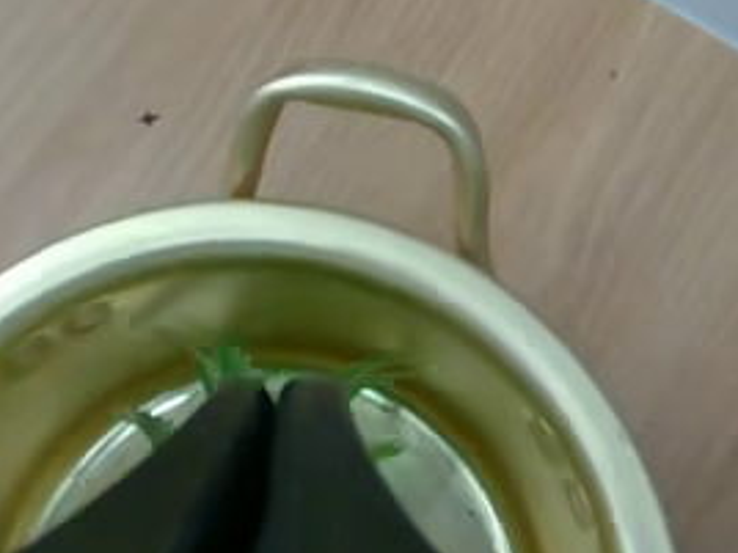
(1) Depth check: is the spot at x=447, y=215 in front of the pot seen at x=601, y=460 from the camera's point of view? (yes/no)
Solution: no
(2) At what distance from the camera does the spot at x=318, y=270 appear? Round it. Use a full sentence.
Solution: From the viewpoint of this photo, the spot at x=318, y=270 is 0.22 m away.
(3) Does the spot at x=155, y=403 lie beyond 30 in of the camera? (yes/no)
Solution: no
